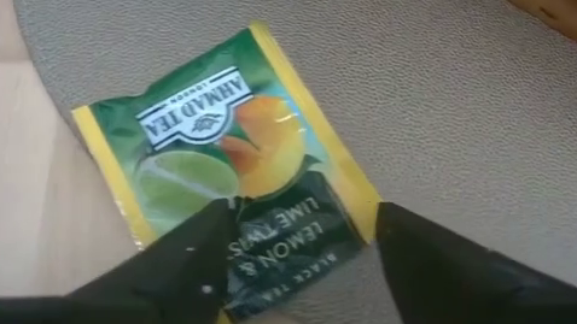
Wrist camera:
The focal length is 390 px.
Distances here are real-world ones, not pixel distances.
Query: Measure the spot at pixel 245,259 to the spot at pixel 227,158, straight line. A rough figure will do. Spell it out.
Result: Three centimetres.
Query: Give the depth of the spot at pixel 75,140 relative to the camera. A rough figure will do. Spell it out.
Result: Eleven centimetres.
Query: How far away does the spot at pixel 256,300 sit from the point where this was shot? A rough figure will do. Spell it out.
Result: Ten centimetres.
Query: Figure out whether the spot at pixel 227,158 or the spot at pixel 565,142 is nearer the camera.
Result: The spot at pixel 227,158.
Query: Calculate the distance from the spot at pixel 123,149 to the spot at pixel 256,300. A rough figure will do. Spell it out.
Result: Five centimetres.
